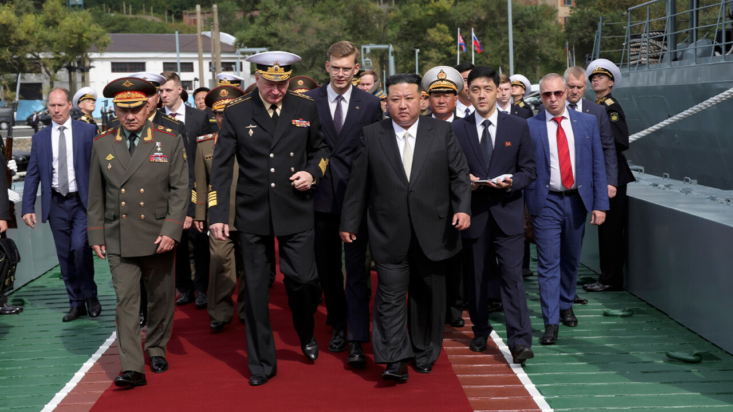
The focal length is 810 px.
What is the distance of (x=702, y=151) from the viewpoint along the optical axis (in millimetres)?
13898

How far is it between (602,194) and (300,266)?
8.55 ft

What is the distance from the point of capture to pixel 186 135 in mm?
8031

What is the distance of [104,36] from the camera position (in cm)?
6600

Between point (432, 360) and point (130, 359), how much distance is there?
207cm

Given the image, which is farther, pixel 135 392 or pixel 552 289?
pixel 552 289

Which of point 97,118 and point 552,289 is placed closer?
point 552,289

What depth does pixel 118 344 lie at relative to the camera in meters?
5.53

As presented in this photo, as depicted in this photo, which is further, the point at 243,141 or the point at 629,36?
the point at 629,36

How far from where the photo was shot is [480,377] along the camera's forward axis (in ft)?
18.2

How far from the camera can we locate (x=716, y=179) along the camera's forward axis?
13773 mm

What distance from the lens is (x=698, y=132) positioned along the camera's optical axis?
1376cm

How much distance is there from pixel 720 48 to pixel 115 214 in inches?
525

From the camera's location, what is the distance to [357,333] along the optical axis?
5.90 m

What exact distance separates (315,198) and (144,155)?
4.27ft

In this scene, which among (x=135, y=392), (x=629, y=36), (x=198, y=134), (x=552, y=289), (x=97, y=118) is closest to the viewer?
(x=135, y=392)

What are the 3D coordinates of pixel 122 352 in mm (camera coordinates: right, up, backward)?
(-1651, -991, -5512)

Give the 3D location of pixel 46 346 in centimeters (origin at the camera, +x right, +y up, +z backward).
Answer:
(-268, -118, -682)

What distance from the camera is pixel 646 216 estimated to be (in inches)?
297

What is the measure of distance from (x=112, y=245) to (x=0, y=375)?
137 cm

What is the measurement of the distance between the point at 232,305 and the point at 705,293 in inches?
153

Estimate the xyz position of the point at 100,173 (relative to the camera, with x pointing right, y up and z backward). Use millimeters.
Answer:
(-1892, 234, -5785)

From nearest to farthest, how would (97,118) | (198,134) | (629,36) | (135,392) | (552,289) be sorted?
(135,392), (552,289), (198,134), (629,36), (97,118)
